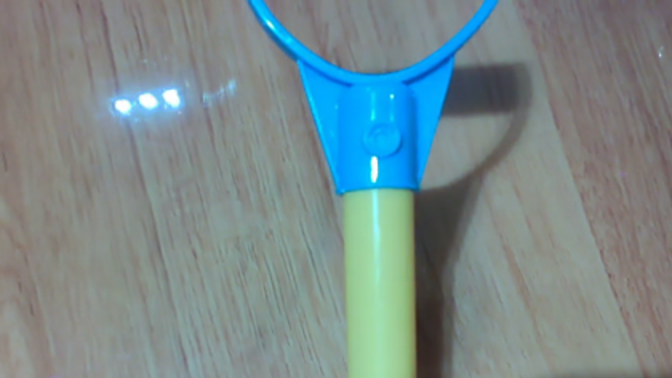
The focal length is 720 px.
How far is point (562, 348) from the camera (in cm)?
28.6
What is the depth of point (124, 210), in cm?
32.8
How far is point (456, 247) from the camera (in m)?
0.303
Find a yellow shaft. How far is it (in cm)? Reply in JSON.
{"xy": [376, 209], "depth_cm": 17.3}
